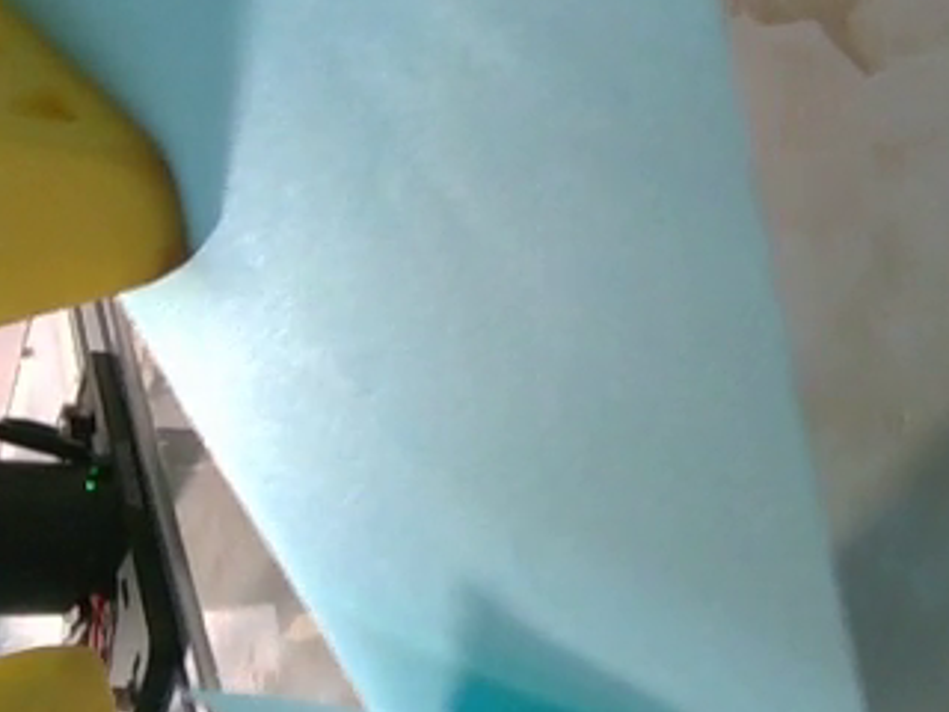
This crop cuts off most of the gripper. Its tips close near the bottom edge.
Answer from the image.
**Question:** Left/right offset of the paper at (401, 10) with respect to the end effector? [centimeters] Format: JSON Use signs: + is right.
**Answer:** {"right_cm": -1.4}

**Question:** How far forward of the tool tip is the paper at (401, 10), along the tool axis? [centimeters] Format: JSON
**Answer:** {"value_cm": 1.8}

